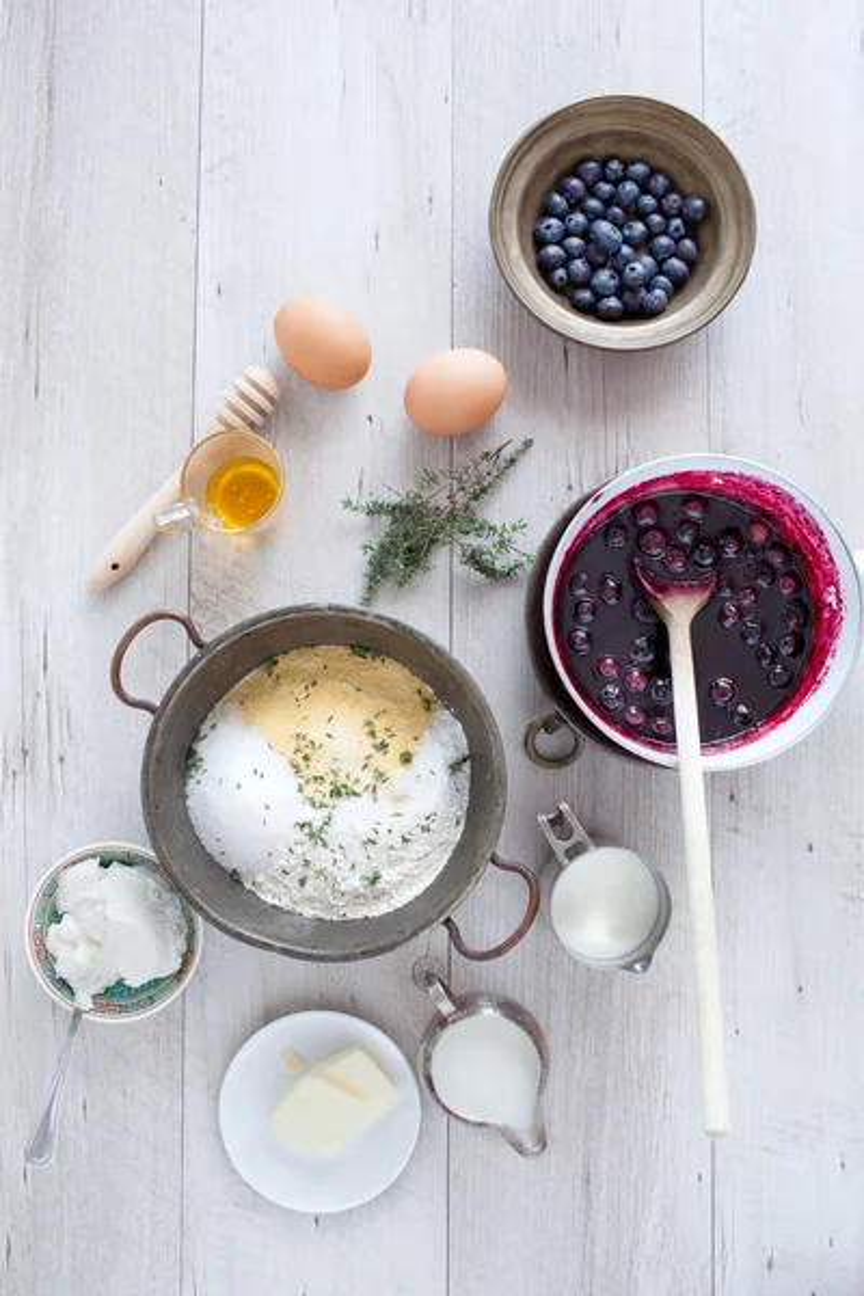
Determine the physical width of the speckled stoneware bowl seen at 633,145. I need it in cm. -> 14.6
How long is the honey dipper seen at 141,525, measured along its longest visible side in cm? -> 15.9
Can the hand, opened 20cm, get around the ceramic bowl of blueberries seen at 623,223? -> Yes
